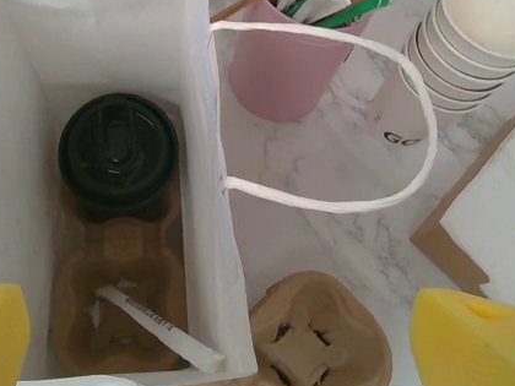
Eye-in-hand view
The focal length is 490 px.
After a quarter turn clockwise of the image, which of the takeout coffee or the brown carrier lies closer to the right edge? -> the takeout coffee
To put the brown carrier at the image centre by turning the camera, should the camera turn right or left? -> left
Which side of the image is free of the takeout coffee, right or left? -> right
